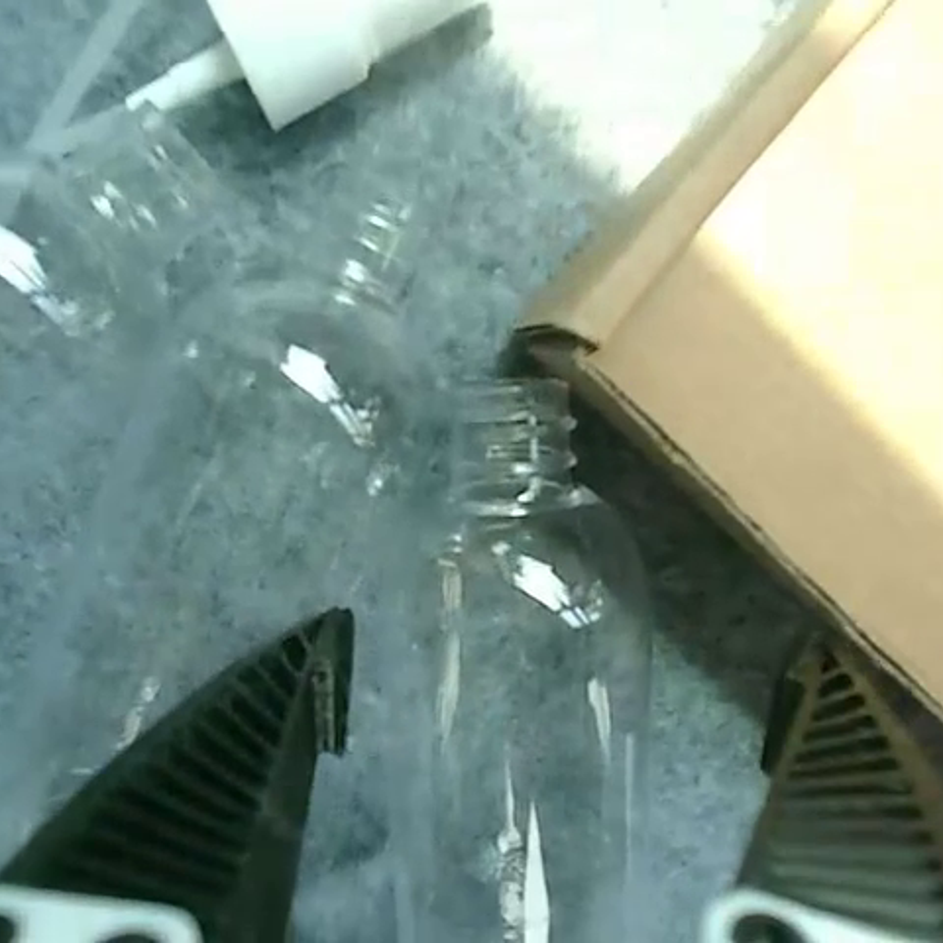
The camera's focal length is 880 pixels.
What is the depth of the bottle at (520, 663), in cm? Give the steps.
Real size ≈ 3.9 cm
Endpoints: (430, 653), (646, 677)
Size in pixels = √((646 − 430)² + (677 − 653)²) = 217 px
Depth = focal length × real size ÷ size in pixels = 880 × 3.9 ÷ 217 = 15.8 cm
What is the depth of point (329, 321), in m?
0.146
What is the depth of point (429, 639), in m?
0.155
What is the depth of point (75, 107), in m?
0.141
